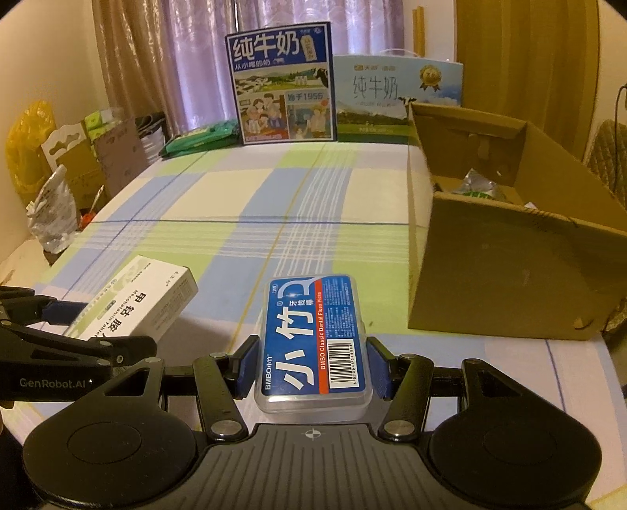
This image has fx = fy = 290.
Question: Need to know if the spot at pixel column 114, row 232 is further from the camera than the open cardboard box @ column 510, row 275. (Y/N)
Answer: Y

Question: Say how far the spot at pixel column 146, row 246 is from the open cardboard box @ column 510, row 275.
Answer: Best guess: 439 millimeters.

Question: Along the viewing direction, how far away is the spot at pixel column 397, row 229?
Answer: I'd say 365 millimeters.

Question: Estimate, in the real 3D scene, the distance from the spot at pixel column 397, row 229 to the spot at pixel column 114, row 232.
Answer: About 454 millimeters.

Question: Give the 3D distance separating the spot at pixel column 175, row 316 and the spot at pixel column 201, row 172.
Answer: That's roughly 449 millimeters.

